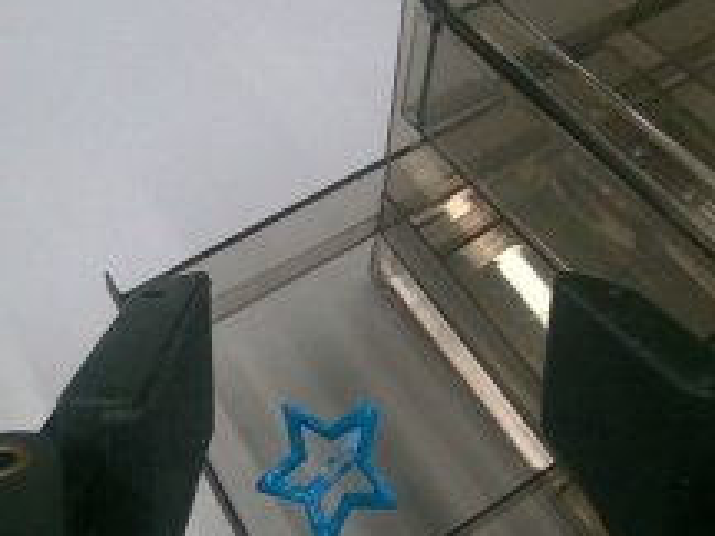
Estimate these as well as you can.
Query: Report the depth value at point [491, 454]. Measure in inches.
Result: 7.7 inches
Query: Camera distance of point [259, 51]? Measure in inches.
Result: 11.2 inches
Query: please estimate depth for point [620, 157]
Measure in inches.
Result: 4.6 inches
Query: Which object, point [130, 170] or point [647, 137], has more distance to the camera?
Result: point [130, 170]
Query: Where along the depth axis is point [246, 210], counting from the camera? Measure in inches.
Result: 9.4 inches
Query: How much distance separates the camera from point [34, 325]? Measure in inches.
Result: 8.2 inches
